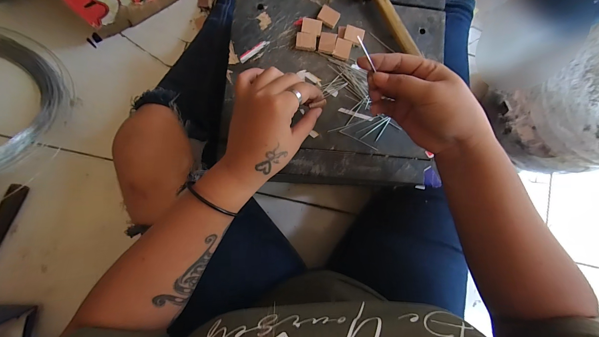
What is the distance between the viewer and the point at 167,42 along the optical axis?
0.523 m

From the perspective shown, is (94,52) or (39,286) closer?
(39,286)

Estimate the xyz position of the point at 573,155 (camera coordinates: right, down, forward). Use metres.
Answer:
(0.447, -0.021, 0.426)

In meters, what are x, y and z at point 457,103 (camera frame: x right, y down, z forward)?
(0.135, -0.055, 0.223)

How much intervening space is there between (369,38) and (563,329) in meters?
0.352

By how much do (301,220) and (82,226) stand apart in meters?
0.405

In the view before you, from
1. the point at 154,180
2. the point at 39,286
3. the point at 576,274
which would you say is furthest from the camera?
the point at 39,286

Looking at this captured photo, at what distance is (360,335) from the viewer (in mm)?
192

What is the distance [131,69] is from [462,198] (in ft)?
1.916

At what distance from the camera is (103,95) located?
0.513 metres

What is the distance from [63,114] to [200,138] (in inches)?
12.43

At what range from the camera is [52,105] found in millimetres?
462

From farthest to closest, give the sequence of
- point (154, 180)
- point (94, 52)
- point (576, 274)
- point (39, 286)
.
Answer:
1. point (94, 52)
2. point (39, 286)
3. point (154, 180)
4. point (576, 274)

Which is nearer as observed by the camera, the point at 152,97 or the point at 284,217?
the point at 152,97

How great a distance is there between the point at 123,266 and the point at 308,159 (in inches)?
8.45

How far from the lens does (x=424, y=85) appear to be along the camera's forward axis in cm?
23.1

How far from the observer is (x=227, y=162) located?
0.838 feet

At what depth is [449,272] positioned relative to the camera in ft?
1.230

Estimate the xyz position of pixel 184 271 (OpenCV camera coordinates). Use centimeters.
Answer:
(-10.8, 9.7, 24.7)

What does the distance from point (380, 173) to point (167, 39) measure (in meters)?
0.493

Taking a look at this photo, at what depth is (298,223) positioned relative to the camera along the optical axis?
0.511m

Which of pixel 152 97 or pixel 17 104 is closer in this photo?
pixel 152 97

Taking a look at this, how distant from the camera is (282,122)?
239mm
